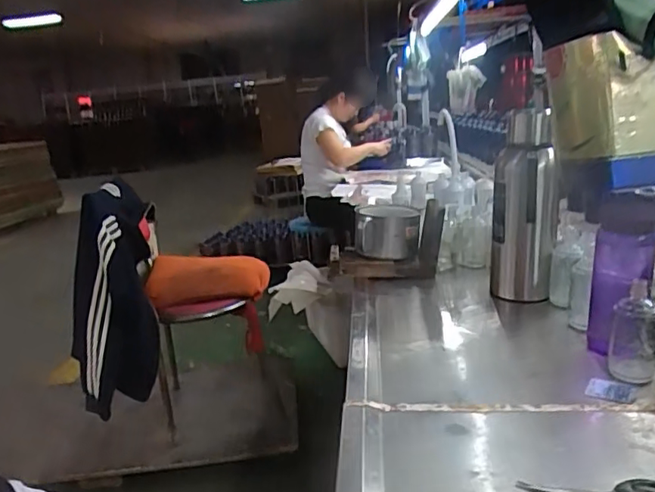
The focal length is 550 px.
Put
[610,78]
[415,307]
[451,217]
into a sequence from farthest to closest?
1. [451,217]
2. [415,307]
3. [610,78]

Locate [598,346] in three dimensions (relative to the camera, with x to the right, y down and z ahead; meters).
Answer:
(0.378, 0.140, 0.774)

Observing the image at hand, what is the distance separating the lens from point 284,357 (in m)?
2.23

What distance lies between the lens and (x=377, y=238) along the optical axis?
1.13 metres

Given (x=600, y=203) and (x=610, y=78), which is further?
(x=600, y=203)

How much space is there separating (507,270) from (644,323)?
11.07 inches

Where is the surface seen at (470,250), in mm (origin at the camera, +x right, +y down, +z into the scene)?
(308, 11, 1194)

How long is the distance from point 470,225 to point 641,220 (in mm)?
479

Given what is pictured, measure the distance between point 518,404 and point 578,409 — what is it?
0.221 ft

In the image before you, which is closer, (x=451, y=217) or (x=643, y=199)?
(x=643, y=199)

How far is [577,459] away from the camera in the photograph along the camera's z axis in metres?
0.57

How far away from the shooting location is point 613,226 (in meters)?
0.74

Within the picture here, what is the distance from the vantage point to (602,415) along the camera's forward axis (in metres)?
0.62

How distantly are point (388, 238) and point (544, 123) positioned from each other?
0.37 metres

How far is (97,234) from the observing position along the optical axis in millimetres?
1415

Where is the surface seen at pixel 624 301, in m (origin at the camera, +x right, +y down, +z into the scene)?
(0.373, 0.070, 0.697)

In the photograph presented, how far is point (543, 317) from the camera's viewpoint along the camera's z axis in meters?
0.91

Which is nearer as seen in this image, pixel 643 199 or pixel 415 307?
pixel 643 199

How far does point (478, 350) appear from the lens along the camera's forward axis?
0.87 metres

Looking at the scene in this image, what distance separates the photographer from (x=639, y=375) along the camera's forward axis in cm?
70.3

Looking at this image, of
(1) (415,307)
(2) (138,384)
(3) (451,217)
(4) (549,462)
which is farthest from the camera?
(2) (138,384)

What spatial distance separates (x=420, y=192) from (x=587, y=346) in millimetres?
1034

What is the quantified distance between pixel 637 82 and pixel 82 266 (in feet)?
4.38
